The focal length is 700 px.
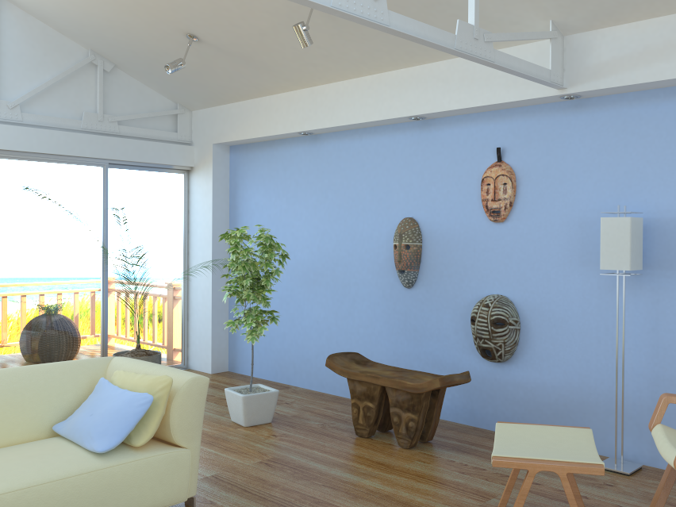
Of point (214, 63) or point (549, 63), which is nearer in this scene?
point (549, 63)

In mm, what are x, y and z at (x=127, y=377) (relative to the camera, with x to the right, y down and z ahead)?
(-1045, 614, 3540)

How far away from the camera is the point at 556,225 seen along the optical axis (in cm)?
447

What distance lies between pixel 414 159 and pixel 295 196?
1357 millimetres

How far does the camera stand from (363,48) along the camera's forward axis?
4.96m

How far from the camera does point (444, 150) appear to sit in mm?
5075

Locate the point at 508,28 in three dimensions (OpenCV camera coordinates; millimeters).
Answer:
(1053, -1382, 4278)

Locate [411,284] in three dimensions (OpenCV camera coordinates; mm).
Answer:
(553, 232, 5278)

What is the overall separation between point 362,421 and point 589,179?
83.8 inches

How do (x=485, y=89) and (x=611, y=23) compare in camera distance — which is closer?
(x=611, y=23)

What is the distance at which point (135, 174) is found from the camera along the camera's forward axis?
6.64m

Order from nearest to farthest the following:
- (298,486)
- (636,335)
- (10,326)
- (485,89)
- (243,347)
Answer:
(298,486), (636,335), (485,89), (10,326), (243,347)

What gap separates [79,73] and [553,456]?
16.9ft

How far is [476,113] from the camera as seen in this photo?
16.0ft

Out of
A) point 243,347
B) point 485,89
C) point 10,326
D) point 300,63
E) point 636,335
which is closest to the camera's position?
point 636,335

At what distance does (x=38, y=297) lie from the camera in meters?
5.99

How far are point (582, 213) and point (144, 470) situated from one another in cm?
292

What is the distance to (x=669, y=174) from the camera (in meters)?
3.97

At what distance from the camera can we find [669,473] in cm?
322

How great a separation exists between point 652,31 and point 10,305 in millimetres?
5119

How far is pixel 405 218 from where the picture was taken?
5297 mm

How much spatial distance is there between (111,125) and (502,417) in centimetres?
420

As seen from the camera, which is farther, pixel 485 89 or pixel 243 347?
pixel 243 347
